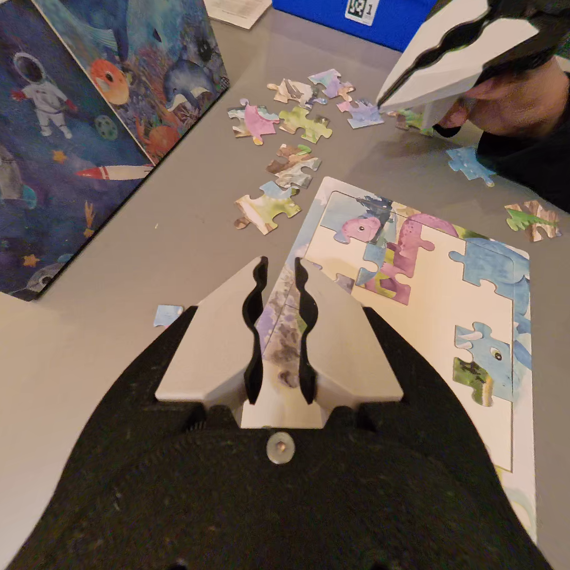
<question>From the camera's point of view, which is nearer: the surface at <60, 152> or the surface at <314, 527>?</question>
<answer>the surface at <314, 527></answer>
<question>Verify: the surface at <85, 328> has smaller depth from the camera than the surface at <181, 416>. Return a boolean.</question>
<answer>false</answer>
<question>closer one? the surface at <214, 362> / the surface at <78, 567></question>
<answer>the surface at <78, 567></answer>
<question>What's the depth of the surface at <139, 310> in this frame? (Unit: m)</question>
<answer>0.180 m</answer>
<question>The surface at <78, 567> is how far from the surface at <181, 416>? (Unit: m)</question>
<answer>0.026 m</answer>
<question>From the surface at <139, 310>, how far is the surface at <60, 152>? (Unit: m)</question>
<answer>0.121 m</answer>
